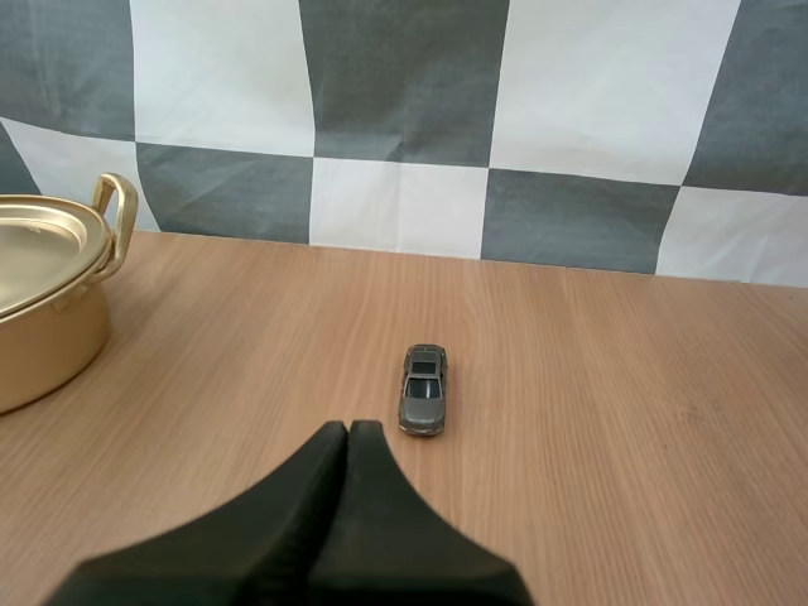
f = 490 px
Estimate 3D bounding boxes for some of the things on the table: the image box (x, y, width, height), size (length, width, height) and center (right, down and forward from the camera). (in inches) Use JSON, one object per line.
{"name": "gray toy car", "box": [399, 345, 49, 91], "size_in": [2.2, 1.0, 0.9], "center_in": [0.5, 2.1, 11.3]}

